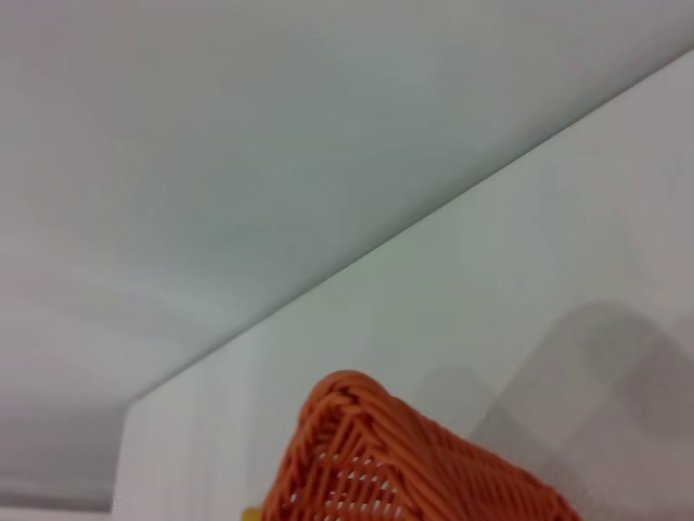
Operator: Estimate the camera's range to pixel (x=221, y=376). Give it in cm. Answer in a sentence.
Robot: From where the picture was taken, pixel (x=221, y=376) is about 65.4 centimeters away.
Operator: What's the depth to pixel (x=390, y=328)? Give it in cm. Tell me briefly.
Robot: The camera's distance to pixel (x=390, y=328) comes out to 44.5 centimeters.
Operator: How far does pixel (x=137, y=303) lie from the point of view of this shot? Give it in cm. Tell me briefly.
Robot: From the lens, pixel (x=137, y=303) is about 59.1 centimeters away.
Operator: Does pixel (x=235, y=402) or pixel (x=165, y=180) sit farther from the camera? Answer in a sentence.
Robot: Seen from the camera, of pixel (x=235, y=402) and pixel (x=165, y=180) the further one is pixel (x=235, y=402).
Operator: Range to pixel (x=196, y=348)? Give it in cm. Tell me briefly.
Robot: The camera's distance to pixel (x=196, y=348) comes out to 68.8 centimeters.
